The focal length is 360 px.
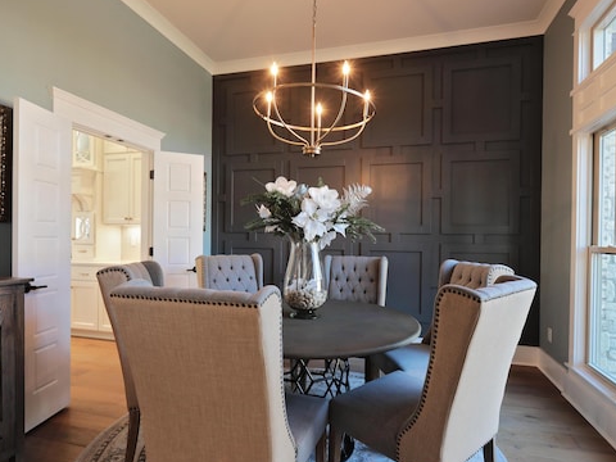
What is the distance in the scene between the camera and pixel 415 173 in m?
3.87

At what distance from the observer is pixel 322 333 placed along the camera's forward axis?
66.9 inches

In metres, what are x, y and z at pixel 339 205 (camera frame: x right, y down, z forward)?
(0.17, -0.13, 1.89)

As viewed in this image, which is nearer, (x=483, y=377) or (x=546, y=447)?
(x=483, y=377)

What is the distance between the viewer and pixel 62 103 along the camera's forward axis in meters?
2.65

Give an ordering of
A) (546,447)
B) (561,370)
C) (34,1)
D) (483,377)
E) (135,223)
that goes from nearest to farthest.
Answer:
1. (483,377)
2. (546,447)
3. (34,1)
4. (561,370)
5. (135,223)

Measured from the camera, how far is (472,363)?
1.18 meters

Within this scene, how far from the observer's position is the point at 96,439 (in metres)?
2.14

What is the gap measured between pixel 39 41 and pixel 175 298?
2.46 meters

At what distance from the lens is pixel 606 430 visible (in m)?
2.14

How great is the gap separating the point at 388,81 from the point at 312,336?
3.25 meters

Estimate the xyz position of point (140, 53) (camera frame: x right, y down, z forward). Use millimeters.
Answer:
(-1533, -1630, 3416)

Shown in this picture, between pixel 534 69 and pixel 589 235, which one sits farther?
pixel 534 69

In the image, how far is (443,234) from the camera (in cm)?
376

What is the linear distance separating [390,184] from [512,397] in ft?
7.41

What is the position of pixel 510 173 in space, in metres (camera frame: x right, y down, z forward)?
(2.02, -0.57, 3.60)

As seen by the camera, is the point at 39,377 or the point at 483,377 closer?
the point at 483,377

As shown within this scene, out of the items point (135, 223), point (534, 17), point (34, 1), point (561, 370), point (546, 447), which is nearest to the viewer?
point (546, 447)

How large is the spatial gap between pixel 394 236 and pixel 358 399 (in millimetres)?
2546

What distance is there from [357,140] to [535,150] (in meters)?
1.77

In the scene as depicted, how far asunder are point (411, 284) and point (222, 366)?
3.10 meters

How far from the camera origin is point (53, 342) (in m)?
2.45

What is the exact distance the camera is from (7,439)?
5.92 ft
